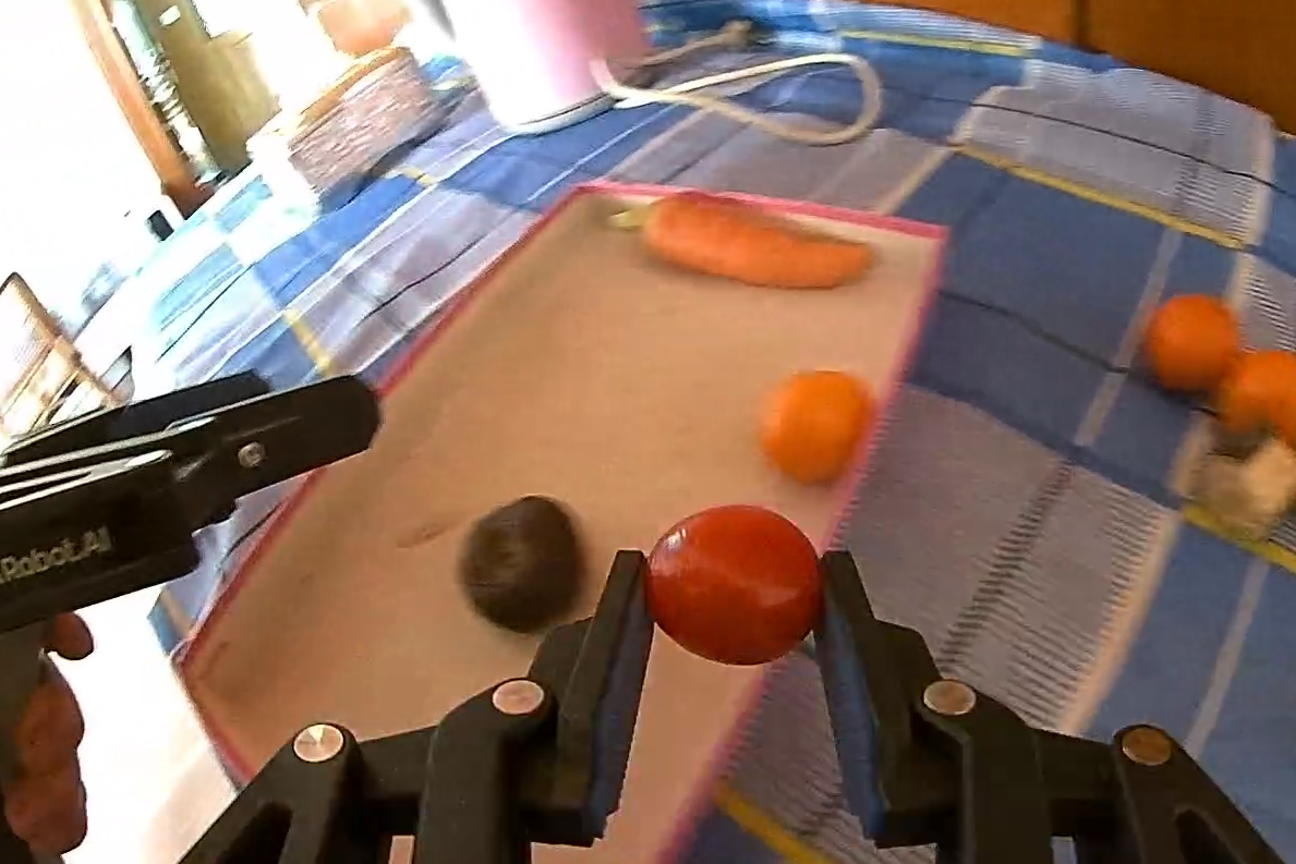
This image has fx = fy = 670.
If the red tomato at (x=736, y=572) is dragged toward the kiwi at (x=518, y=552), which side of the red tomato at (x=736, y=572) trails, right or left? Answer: right
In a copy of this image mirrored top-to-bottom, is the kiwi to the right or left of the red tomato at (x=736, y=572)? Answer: left
